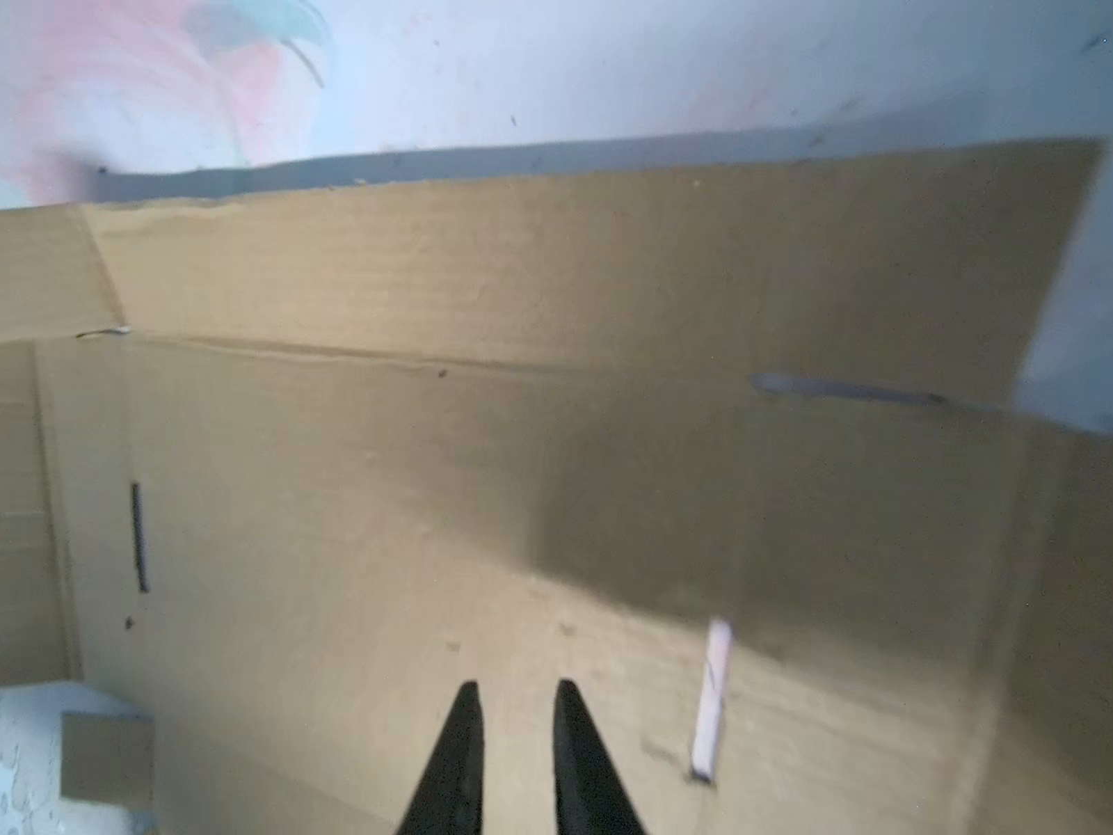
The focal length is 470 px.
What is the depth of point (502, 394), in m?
0.120
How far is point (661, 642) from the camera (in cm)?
11.5
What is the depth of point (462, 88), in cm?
11.3
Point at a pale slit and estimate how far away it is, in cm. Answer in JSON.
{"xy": [714, 694], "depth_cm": 11.2}
